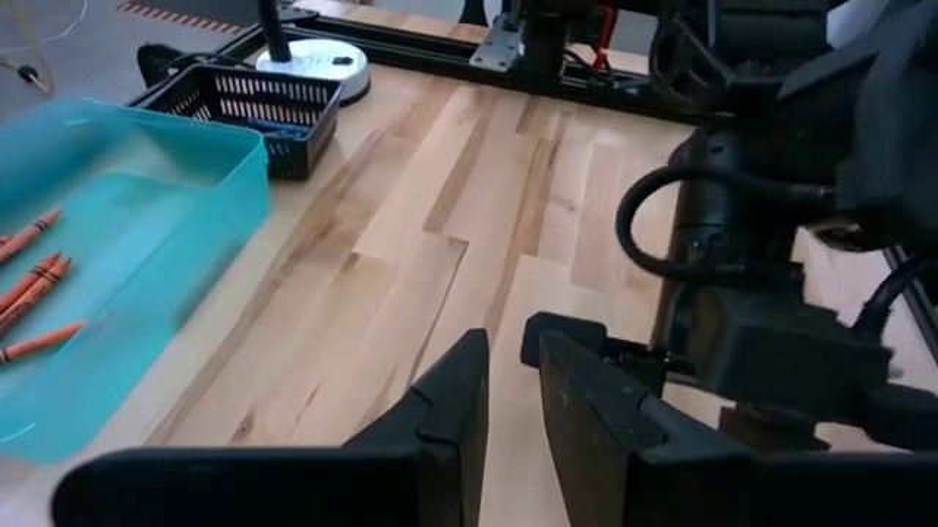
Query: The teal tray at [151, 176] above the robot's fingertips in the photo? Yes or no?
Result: Yes.
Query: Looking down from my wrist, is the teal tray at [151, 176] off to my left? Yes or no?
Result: yes
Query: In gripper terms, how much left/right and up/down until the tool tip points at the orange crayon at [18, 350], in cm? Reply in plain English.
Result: 29 cm to the left and 9 cm down, then it's aligned.
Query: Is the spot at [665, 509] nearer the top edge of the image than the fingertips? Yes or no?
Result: No.
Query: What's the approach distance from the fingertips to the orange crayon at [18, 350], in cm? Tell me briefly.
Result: Something like 16 cm.
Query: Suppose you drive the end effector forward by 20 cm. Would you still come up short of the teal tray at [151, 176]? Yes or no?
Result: yes
